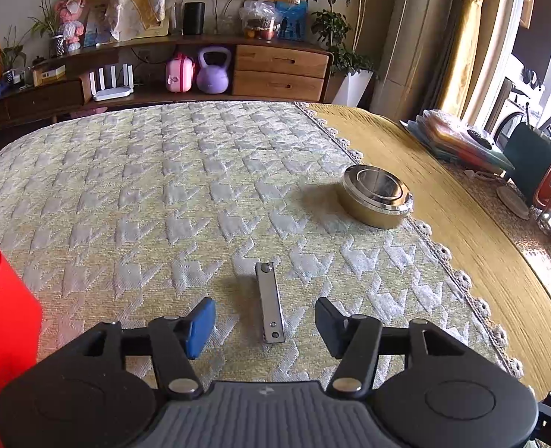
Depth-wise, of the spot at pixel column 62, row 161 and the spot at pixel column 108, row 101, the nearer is the spot at pixel column 62, row 161.
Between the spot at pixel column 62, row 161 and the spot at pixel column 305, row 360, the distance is 33.6 centimeters.
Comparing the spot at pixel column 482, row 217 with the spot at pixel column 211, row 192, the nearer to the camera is the spot at pixel column 211, row 192.
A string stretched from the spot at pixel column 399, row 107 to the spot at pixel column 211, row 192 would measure 164.2 centimeters.
